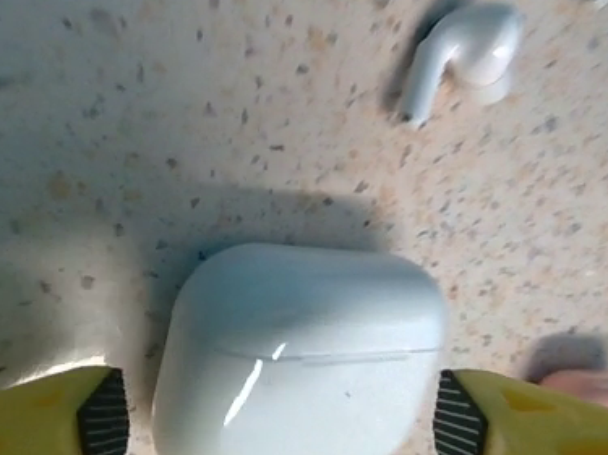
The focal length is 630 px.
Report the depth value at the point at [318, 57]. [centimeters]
11.6 centimeters
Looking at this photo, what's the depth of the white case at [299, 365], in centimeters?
10.6 centimeters
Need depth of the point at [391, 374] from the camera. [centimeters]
12.1 centimeters
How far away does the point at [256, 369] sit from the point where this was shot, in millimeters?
102 millimeters
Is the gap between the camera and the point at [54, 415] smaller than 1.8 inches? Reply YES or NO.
NO
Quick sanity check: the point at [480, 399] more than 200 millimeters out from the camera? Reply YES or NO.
NO
